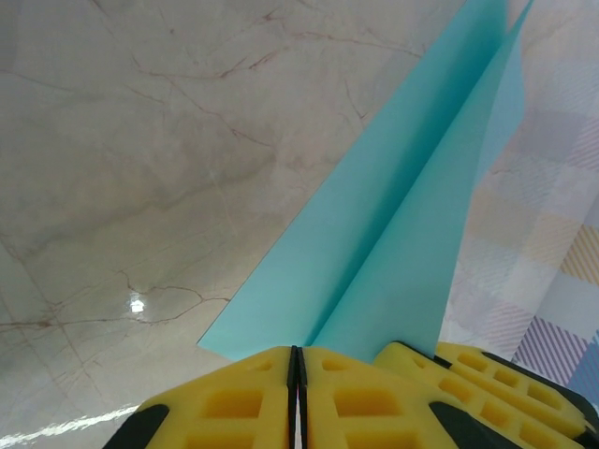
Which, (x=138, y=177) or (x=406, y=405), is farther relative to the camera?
(x=138, y=177)

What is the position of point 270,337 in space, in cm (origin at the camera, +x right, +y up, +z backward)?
(-0.9, -4.2, -13.9)

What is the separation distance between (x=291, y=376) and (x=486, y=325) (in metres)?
0.37

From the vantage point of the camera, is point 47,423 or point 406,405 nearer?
point 406,405

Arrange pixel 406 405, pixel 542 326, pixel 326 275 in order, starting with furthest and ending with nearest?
pixel 542 326
pixel 326 275
pixel 406 405

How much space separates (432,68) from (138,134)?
11.7 centimetres

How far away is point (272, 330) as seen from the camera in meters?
0.14

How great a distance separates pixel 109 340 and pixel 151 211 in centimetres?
3.6

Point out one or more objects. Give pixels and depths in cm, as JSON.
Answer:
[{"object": "turquoise paper plane", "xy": [392, 243], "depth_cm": 15.3}]

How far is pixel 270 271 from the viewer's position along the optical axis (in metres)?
0.13

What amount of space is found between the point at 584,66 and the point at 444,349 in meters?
0.27

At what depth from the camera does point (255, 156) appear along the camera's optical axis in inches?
4.08

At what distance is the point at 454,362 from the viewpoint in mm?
132

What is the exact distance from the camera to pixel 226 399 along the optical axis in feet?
0.23

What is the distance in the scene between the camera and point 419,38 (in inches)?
5.20

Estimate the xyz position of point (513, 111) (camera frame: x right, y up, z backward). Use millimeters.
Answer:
(129, 67, -215)

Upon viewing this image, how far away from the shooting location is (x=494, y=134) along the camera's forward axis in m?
0.21

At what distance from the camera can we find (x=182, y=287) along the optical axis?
0.341 ft
